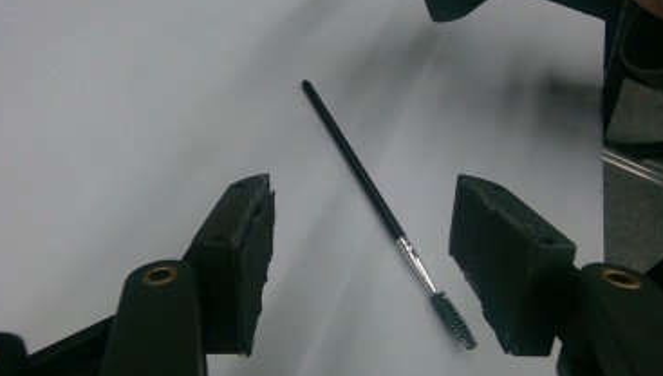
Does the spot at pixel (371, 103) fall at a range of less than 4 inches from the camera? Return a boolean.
False
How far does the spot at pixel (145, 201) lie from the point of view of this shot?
7.3 inches
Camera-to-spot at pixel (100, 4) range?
10.0 inches
